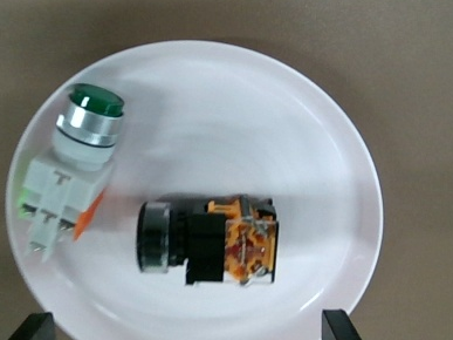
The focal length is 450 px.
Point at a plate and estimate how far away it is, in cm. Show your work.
Position in the image: (224, 120)
Endpoints: (6, 211), (382, 211)
Apparent size = 382 − 6 = 376 px
True size ≈ 18.5 cm
Distance from the camera = focal length × true size / apparent size = 450 × 18.5 / 376 = 22.1 cm
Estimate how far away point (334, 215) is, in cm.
23.4
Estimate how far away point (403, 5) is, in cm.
20.4
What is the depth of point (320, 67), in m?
0.215
